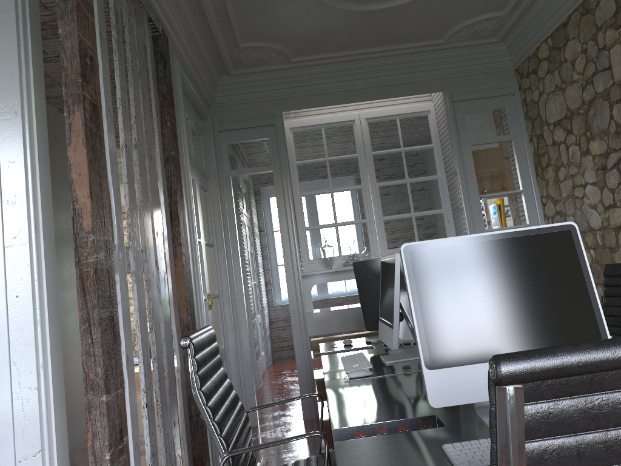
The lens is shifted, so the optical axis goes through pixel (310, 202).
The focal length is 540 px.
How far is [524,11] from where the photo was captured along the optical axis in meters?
4.24

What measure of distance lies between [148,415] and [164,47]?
2.13 meters

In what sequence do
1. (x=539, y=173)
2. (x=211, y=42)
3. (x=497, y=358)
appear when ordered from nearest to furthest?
(x=497, y=358)
(x=211, y=42)
(x=539, y=173)

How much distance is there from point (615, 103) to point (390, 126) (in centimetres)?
211

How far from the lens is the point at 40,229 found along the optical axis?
2.10m

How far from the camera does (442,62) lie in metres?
4.83

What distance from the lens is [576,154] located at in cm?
403

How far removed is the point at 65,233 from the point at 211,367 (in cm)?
352

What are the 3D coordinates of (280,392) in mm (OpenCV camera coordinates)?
(-319, 2012, 5709)

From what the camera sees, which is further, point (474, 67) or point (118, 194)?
point (474, 67)

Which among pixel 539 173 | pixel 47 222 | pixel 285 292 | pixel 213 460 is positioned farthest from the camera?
pixel 285 292

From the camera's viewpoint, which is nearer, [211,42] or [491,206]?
[211,42]

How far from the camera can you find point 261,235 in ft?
27.8

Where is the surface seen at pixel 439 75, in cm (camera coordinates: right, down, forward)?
(117, -115, 485)

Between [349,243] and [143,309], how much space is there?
2895 millimetres

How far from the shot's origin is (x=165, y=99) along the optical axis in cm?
319

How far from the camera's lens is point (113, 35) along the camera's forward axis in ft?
8.15

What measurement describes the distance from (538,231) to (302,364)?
3.43 meters

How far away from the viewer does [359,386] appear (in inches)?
79.2

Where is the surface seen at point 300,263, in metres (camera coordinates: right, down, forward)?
(-0.09, 0.53, 4.66)

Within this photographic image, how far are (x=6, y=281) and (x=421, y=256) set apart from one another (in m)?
1.58

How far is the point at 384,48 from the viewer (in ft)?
15.0

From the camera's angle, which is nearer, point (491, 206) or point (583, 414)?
point (583, 414)
